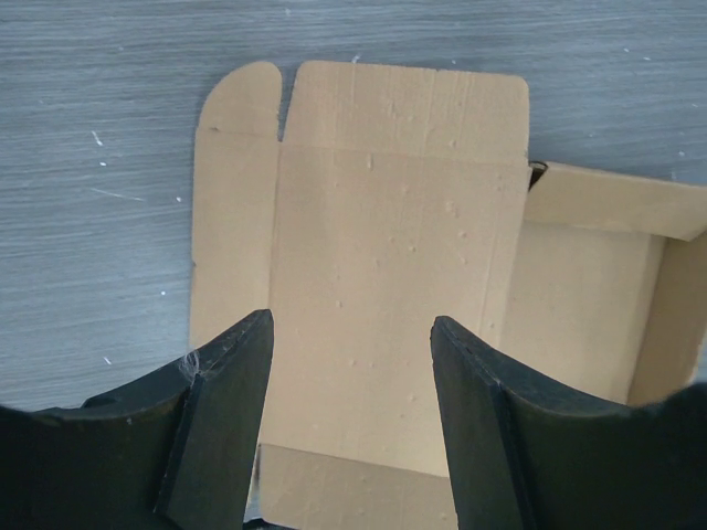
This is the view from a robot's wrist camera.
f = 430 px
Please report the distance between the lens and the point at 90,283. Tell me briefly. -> Estimated at 31.9 centimeters.
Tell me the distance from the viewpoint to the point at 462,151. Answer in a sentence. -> It's roughly 30.1 centimeters from the lens.
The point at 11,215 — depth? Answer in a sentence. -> Its depth is about 30.1 centimeters.
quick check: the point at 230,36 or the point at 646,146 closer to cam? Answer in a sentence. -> The nearer one is the point at 230,36.
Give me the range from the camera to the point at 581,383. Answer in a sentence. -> It's roughly 41.7 centimeters from the lens.
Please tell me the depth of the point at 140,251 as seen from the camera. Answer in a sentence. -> It's 32.1 centimeters away.
